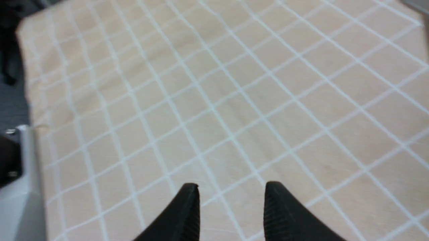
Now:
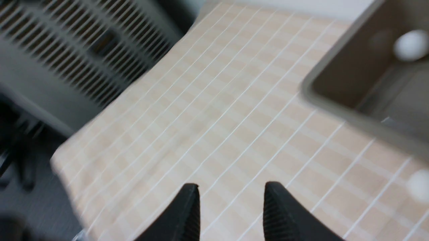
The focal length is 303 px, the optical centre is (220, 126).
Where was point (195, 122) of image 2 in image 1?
[222, 20]
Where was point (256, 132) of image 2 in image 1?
[303, 47]
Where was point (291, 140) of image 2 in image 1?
[354, 69]
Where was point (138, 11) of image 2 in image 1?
out of view
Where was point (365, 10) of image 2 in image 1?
out of view
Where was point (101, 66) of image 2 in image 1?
out of view
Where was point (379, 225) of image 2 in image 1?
out of view
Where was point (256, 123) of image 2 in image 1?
[307, 37]
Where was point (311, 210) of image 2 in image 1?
[360, 166]
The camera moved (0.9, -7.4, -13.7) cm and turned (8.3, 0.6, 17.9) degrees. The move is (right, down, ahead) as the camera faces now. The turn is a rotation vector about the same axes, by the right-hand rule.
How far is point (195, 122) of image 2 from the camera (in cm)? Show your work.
Same point in image 1: (222, 20)
Lens distortion: small
Corrected for the turn = (222, 20) rotated by (-8.3, -0.6, -17.9) degrees = (194, 71)
Parallax in y = 71 − 122 = -51 px
Pixels from centre = 71 − 126 = -55 px
Depth = (focal length × move down − pixels from centre × move ahead) / parallax = (303 × (-7.4) − (-55) × (-13.7)) / (-51) = (-2242.2 − 753.5) / (-51) = -2995.7 / (-51) = 58.7 cm
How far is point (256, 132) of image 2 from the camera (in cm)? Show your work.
Same point in image 1: (303, 47)
Lens distortion: small
Corrected for the turn = (303, 47) rotated by (-8.3, -0.6, -17.9) degrees = (276, 72)
Parallax in y = 72 − 132 = -60 px
Pixels from centre = 72 − 126 = -54 px
Depth = (focal length × move down − pixels from centre × move ahead) / parallax = (303 × (-7.4) − (-54) × (-13.7)) / (-60) = (-2242.2 − 739.8) / (-60) = -2982 / (-60) = 49.7 cm
